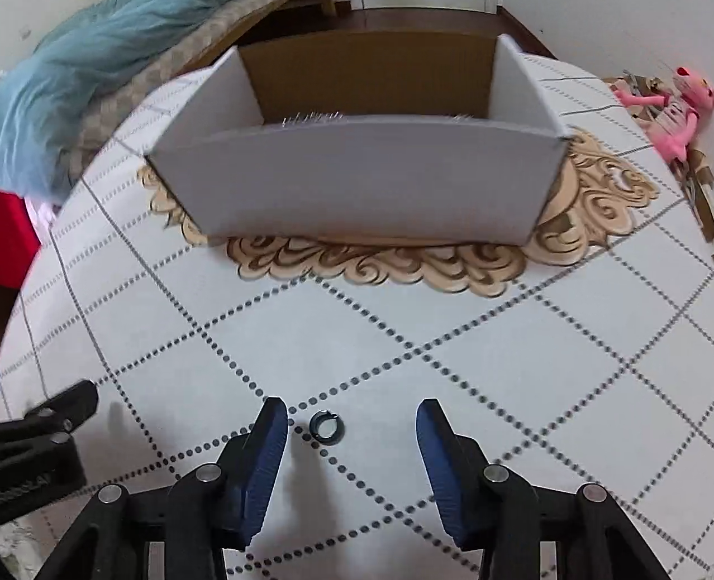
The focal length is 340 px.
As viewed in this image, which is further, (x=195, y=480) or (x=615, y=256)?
(x=615, y=256)

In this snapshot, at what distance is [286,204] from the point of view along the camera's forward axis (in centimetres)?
15.4

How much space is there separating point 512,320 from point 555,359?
0.027 m

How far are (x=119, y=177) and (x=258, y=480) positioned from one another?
295 millimetres

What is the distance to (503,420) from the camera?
12.1 centimetres

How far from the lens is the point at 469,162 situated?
0.393ft

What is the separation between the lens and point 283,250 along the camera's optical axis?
0.571ft

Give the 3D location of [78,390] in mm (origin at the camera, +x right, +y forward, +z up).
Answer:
(-129, 115, -43)

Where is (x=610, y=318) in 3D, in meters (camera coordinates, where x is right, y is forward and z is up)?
(0.125, 0.135, -0.011)

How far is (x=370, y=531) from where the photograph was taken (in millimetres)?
106

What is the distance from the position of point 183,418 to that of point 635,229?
0.273 m

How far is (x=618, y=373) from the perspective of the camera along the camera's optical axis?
12.2 centimetres

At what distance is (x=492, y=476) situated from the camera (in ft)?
0.217

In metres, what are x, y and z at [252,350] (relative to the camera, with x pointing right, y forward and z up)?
(-0.047, 0.149, -0.027)

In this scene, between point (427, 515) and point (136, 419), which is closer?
point (427, 515)

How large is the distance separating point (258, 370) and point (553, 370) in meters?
0.129

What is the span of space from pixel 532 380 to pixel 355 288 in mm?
89

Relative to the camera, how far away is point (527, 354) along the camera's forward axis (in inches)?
5.25

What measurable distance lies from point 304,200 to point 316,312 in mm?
51

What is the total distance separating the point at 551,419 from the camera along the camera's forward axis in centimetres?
11.8

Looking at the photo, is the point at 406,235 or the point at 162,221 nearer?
the point at 406,235

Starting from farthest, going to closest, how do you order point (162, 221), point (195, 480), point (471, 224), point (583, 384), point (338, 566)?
1. point (162, 221)
2. point (471, 224)
3. point (583, 384)
4. point (338, 566)
5. point (195, 480)

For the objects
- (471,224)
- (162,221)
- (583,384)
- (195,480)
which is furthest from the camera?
(162,221)
